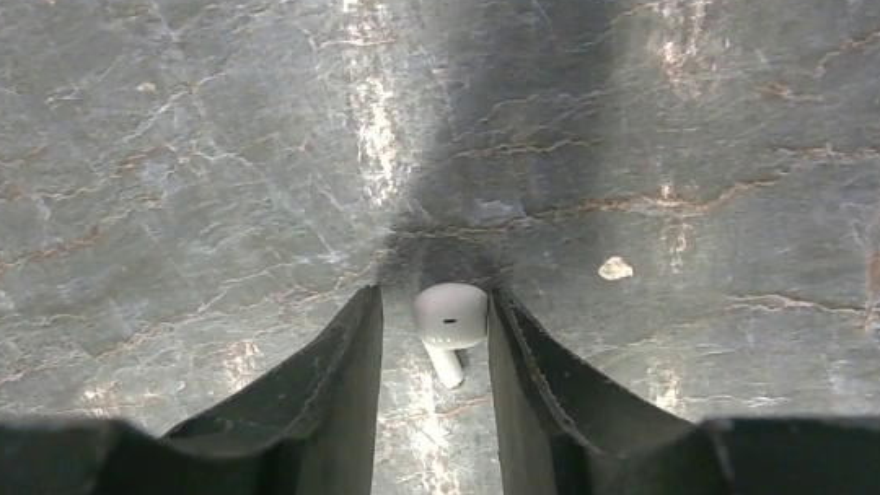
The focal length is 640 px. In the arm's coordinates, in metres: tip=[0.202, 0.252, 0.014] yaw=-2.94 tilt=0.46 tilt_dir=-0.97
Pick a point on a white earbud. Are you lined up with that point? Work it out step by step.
White earbud: at (450, 310)
Going straight down, the gripper lands at: (436, 301)
Gap right in the picture ~ 0.004 m
Gap up in the picture ~ -0.002 m
Picture right, in the arm's axes = (cos(yaw), sin(yaw)) = (cos(-2.94), sin(-2.94)) = (-0.980, -0.200)
Picture up, in the arm's axes = (-sin(yaw), cos(yaw)) = (0.200, -0.980)
Move = gap right * picture right + gap up * picture up = 0.004 * (-0.980, -0.200) + (-0.002) * (0.200, -0.980) = (-0.004, 0.001) m
New position = tip + move = (0.202, 0.252) + (-0.004, 0.001) = (0.198, 0.253) m
Length of the move = sqrt((-0.004)**2 + 0.001**2) = 0.004 m
Lined up (within 0.02 m)? 0.004 < 0.02, so yes
